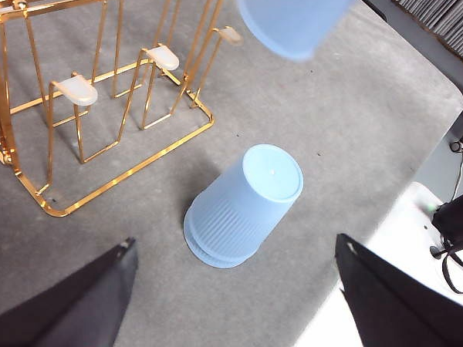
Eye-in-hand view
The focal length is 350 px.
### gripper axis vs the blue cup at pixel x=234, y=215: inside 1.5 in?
no

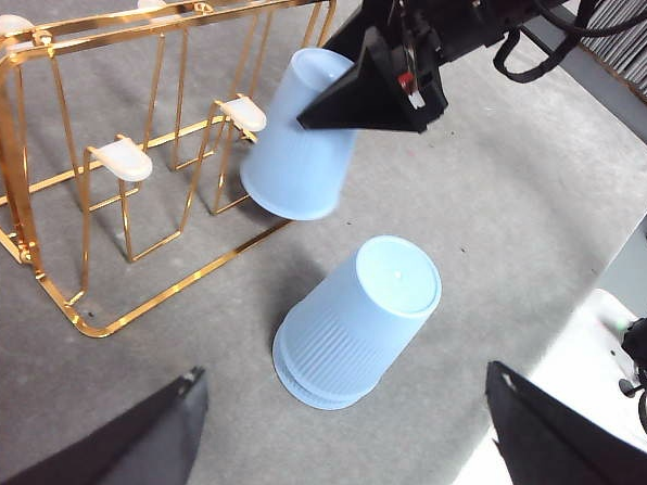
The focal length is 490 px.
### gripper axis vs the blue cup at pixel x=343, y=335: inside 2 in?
no

